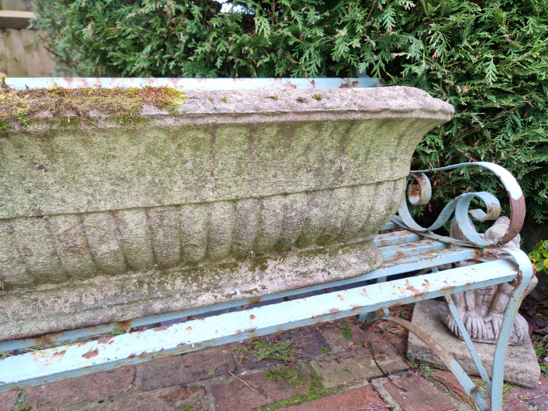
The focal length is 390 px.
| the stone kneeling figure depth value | 105.6 centimetres. |
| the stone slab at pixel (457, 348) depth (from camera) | 99.4 centimetres. |
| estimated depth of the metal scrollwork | 93.9 centimetres. |
